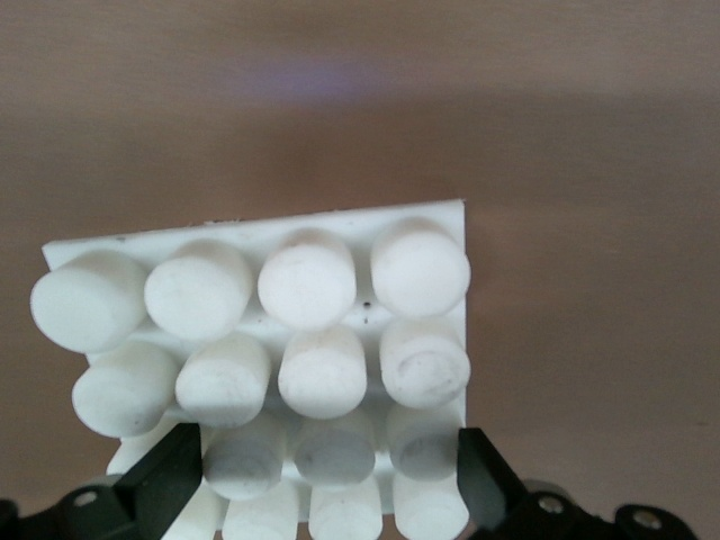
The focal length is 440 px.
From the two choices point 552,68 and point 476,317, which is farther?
point 476,317

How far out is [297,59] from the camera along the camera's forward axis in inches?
4.72

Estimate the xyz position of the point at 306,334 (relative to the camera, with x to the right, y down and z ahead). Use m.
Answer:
(-0.016, 0.018, 0.125)

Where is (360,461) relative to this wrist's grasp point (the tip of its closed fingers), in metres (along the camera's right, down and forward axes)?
(0.010, -0.001, -0.029)

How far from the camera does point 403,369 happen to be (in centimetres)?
11.8

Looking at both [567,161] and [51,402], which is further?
[51,402]

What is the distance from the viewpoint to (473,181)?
0.441 feet

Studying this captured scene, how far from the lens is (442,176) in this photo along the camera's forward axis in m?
0.133

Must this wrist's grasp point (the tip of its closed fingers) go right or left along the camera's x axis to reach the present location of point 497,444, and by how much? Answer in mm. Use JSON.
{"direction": "right", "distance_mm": 65}

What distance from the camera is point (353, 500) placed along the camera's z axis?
0.462ft

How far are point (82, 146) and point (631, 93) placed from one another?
0.162m

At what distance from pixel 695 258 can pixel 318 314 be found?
0.130 meters

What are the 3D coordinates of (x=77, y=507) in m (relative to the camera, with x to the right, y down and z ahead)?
(-0.065, 0.054, 0.098)

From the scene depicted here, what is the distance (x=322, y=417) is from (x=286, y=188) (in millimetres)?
70

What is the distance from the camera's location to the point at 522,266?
0.477 ft

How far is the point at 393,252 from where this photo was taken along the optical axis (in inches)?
4.31

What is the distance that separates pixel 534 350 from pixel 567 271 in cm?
3.1

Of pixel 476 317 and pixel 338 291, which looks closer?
pixel 338 291

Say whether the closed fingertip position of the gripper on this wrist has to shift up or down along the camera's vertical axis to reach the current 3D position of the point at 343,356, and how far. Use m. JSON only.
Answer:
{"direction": "up", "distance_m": 0.036}

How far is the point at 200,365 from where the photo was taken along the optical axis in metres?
0.124

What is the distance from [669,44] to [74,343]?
184 mm

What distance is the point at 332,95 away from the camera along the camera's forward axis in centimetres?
12.4

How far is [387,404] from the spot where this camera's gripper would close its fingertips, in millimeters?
34

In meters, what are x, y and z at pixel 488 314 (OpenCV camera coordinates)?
(0.044, 0.015, 0.152)

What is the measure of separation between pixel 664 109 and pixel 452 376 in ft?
0.333

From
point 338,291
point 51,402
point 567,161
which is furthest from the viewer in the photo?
point 51,402

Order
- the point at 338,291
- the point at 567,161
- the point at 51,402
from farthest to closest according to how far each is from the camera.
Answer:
the point at 51,402 → the point at 567,161 → the point at 338,291
